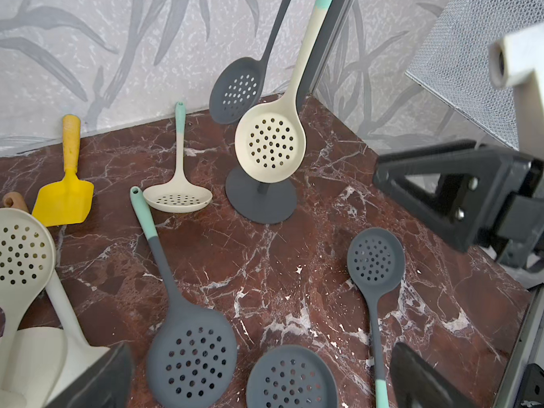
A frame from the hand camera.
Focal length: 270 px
> How far would I have to move to get from point (514, 219) to the cream skimmer located at (7, 252) in a straight line? Give it in centimeters. A rough figure will do.
48 centimeters
> how far apart point (326, 401) and point (211, 149)
Give it in centimeters. A rough figure will do.
43 centimeters
> What depth does the camera see the cream skimmer located at (7, 252) at? Give it in centimeters. A rough figure will do.
30 centimeters
> please estimate depth for point (82, 182)
Give it in centimeters. A rough figure will do.
40 centimeters
> how much further is point (326, 51) than point (422, 125) from the cam
Give it in centimeters. A rough figure will do.
10 centimeters
> Compute the depth of point (514, 219) in camera coordinates. Give it in centimeters. A rough figure will do.
18 centimeters
